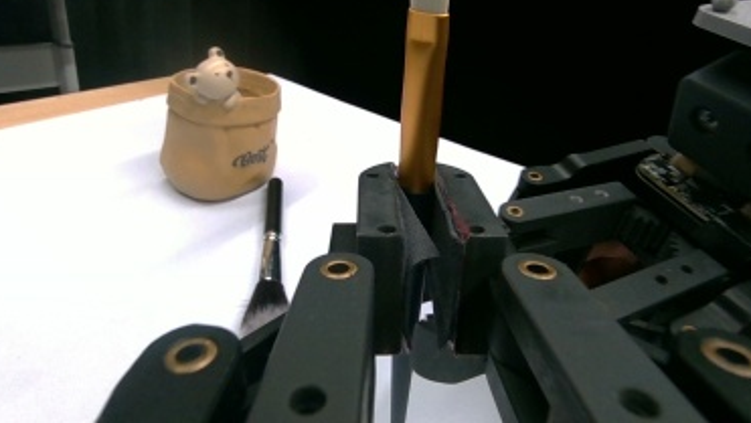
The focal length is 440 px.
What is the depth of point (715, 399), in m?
0.051
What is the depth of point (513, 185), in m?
0.430
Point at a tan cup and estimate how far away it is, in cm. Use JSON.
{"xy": [217, 154], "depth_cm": 29.7}
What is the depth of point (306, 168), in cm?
38.8
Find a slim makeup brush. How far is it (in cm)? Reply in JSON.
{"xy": [426, 43], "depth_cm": 9.6}
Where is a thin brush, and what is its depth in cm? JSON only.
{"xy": [268, 302], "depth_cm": 22.5}
